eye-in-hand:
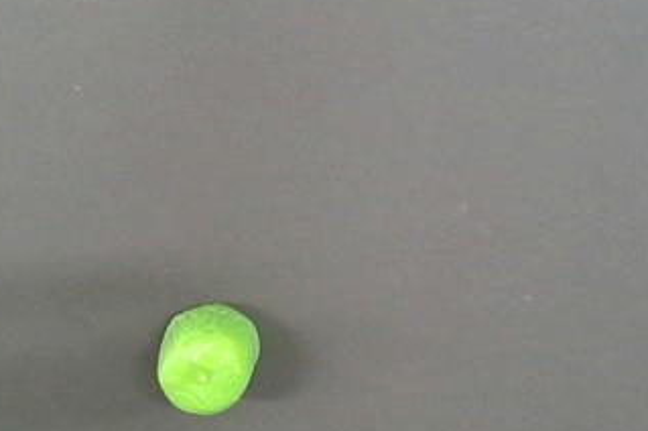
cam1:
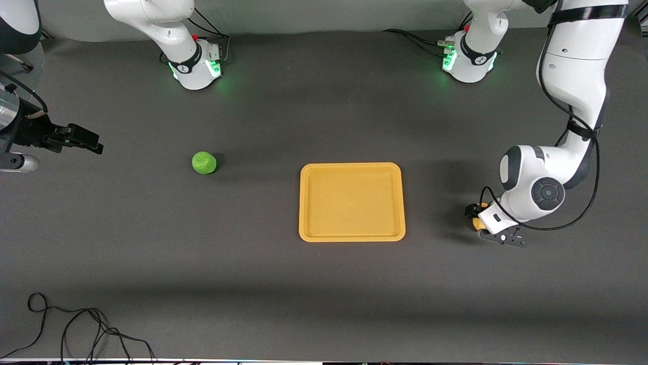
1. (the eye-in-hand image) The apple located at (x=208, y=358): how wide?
70 millimetres
